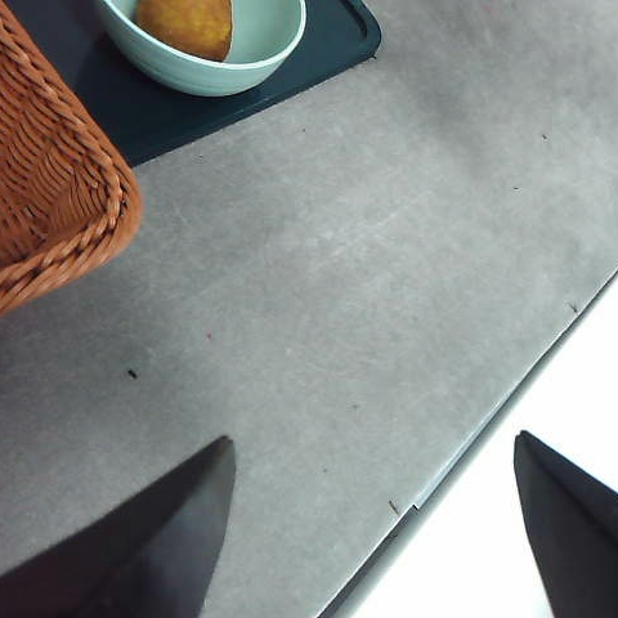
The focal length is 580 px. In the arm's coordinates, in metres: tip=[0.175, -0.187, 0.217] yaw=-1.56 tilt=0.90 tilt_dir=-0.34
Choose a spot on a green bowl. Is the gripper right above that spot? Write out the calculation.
Green bowl: at (268, 26)
Where the gripper would land: (219, 539)
Offset right in the image ≈ -0.013 m, ignoring height (the point only appears right of the landing spot because of the viewpoint)
Offset up in the image ≈ 0.299 m
Image right, in the arm's axes = (cos(yaw), sin(yaw)) = (cos(-1.56), sin(-1.56)) = (0.011, -1.000)
Image up, in the arm's axes = (-sin(yaw), cos(yaw)) = (1.000, 0.011)
Move = offset right * image right + offset up * image up = -0.013 * (0.011, -1.000) + 0.299 * (1.000, 0.011) = (0.299, 0.016) m
Target = tip + move = (0.175, -0.187) + (0.299, 0.016) = (0.474, -0.171) m
Distance to move = sqrt(0.299^2 + 0.016^2) = 0.299 m
Lined up (within 0.02 m)? 0.299 >= 0.02, so no
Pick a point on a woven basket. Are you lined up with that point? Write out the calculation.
Woven basket: at (48, 192)
Where the gripper would land: (219, 539)
Offset right in the image ≈ -0.104 m
Offset up in the image ≈ 0.147 m
Image right, in the arm's axes = (cos(yaw), sin(yaw)) = (cos(-1.56), sin(-1.56)) = (0.011, -1.000)
Image up, in the arm's axes = (-sin(yaw), cos(yaw)) = (1.000, 0.011)
Move = offset right * image right + offset up * image up = -0.104 * (0.011, -1.000) + 0.147 * (1.000, 0.011) = (0.146, 0.106) m
Target = tip + move = (0.175, -0.187) + (0.146, 0.106) = (0.321, -0.081) m
Distance to move = sqrt(0.146^2 + 0.106^2) = 0.180 m
Lined up (within 0.02 m)? 0.180 >= 0.02, so no
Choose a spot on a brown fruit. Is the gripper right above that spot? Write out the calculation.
Brown fruit: at (196, 26)
Where the gripper would land: (219, 539)
Offset right in the image ≈ -0.054 m
Offset up in the image ≈ 0.264 m
Image right, in the arm's axes = (cos(yaw), sin(yaw)) = (cos(-1.56), sin(-1.56)) = (0.011, -1.000)
Image up, in the arm's axes = (-sin(yaw), cos(yaw)) = (1.000, 0.011)
Move = offset right * image right + offset up * image up = -0.054 * (0.011, -1.000) + 0.264 * (1.000, 0.011) = (0.263, 0.057) m
Target = tip + move = (0.175, -0.187) + (0.263, 0.057) = (0.438, -0.130) m
Distance to move = sqrt(0.263^2 + 0.057^2) = 0.269 m
Lined up (within 0.02 m)? 0.269 >= 0.02, so no
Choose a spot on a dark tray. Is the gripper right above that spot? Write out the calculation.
Dark tray: at (148, 119)
Where the gripper would land: (219, 539)
Offset right in the image ≈ -0.071 m
Offset up in the image ≈ 0.226 m
Image right, in the arm's axes = (cos(yaw), sin(yaw)) = (cos(-1.56), sin(-1.56)) = (0.011, -1.000)
Image up, in the arm's axes = (-sin(yaw), cos(yaw)) = (1.000, 0.011)
Move = offset right * image right + offset up * image up = -0.071 * (0.011, -1.000) + 0.226 * (1.000, 0.011) = (0.225, 0.073) m
Target = tip + move = (0.175, -0.187) + (0.225, 0.073) = (0.400, -0.114) m
Distance to move = sqrt(0.225^2 + 0.073^2) = 0.237 m
Lined up (within 0.02 m)? 0.237 >= 0.02, so no
